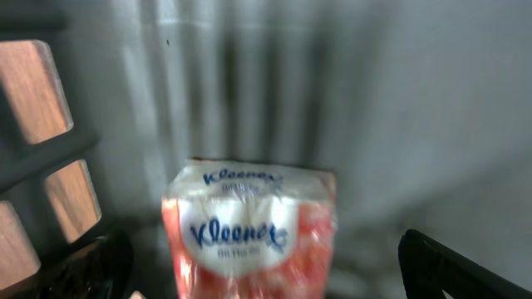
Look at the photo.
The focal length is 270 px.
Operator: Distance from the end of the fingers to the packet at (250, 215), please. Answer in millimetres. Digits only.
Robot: 22
